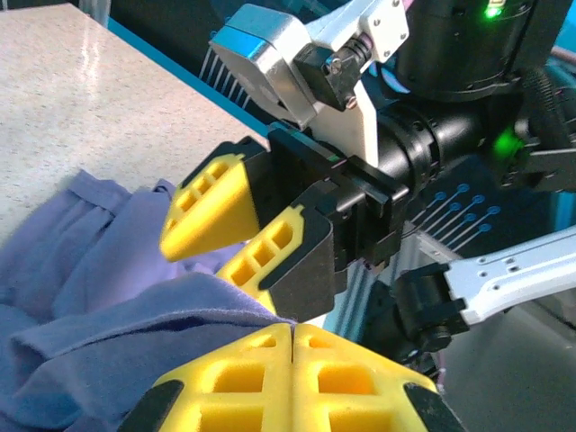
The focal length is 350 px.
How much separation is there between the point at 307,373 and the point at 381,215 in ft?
0.327

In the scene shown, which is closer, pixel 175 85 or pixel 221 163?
pixel 221 163

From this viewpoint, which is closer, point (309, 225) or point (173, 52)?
point (309, 225)

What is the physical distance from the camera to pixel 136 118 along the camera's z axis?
22.00 inches

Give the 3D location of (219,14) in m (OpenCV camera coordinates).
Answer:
(-0.127, -0.371, 0.642)

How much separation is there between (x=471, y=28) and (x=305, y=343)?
0.154 metres

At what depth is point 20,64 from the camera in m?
0.516

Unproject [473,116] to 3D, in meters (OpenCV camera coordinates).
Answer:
(0.107, -0.057, 0.201)

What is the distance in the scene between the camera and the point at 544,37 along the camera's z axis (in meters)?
0.166

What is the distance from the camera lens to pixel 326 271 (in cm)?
15.1

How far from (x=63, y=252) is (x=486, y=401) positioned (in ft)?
1.972

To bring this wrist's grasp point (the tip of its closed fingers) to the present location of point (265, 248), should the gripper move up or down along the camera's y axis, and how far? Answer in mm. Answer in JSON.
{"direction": "up", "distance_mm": 20}

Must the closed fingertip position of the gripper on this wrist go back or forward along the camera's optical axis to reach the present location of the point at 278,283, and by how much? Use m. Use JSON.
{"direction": "forward", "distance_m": 0.043}

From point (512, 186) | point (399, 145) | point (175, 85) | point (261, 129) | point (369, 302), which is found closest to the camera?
point (399, 145)

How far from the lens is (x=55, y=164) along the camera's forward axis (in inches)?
17.27

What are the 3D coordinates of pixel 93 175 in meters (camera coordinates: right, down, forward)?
(-0.255, -0.053, 0.455)

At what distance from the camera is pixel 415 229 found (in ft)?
2.372

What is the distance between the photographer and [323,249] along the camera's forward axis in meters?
0.141

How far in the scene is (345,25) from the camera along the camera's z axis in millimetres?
120

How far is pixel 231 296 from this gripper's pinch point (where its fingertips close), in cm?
2.9

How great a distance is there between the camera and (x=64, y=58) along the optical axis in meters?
0.568

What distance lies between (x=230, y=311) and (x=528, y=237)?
72.2cm

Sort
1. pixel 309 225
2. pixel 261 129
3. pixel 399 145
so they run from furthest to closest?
pixel 261 129, pixel 399 145, pixel 309 225

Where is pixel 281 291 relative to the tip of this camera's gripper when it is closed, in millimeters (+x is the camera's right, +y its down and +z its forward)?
(-4, -4, 47)

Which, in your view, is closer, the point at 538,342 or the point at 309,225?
the point at 309,225

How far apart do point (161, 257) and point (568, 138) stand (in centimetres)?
34.6

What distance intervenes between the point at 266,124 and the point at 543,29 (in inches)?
23.46
